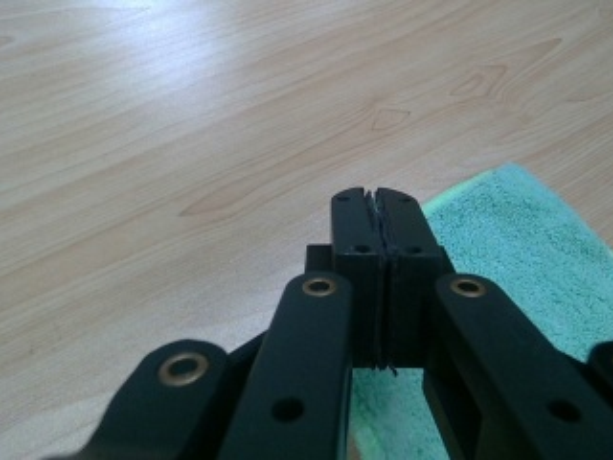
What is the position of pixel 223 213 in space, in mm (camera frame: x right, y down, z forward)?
(-43, -9, 222)

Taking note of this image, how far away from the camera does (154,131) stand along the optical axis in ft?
0.808

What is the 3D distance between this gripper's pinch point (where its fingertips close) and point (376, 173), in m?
0.140

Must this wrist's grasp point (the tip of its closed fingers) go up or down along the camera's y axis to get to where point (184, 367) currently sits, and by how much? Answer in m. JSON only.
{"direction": "down", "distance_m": 0.025}

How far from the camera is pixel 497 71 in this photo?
0.972 feet

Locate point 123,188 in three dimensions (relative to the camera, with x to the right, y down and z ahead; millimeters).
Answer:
(-95, -22, 226)

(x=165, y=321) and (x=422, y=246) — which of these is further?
(x=165, y=321)

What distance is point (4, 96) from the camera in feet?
0.824

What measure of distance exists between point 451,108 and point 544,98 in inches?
3.02

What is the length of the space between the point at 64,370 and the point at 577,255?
259 mm

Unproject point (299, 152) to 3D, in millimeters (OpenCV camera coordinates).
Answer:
(-3, -46, 246)

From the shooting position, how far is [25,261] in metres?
0.203

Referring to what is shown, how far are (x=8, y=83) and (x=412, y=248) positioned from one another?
274 mm

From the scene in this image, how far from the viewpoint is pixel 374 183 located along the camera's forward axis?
0.238 meters

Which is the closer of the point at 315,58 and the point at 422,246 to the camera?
the point at 422,246

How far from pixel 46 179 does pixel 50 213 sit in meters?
0.022

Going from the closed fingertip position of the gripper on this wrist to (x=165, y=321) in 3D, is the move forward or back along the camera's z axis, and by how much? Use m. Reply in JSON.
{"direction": "forward", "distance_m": 0.086}

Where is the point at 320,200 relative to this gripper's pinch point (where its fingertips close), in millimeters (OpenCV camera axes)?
(-6, -12, 123)

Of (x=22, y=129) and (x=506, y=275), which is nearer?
(x=506, y=275)

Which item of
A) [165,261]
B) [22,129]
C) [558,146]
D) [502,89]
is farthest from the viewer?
[502,89]

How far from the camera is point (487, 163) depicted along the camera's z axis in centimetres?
25.1

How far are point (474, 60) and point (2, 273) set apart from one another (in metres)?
0.317

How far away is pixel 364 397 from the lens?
7.02 inches

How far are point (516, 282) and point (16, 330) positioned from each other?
235mm

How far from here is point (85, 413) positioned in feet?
0.569

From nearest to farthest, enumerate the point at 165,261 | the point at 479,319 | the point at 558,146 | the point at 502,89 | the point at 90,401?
the point at 479,319, the point at 90,401, the point at 165,261, the point at 558,146, the point at 502,89

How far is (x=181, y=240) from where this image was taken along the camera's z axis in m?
0.213
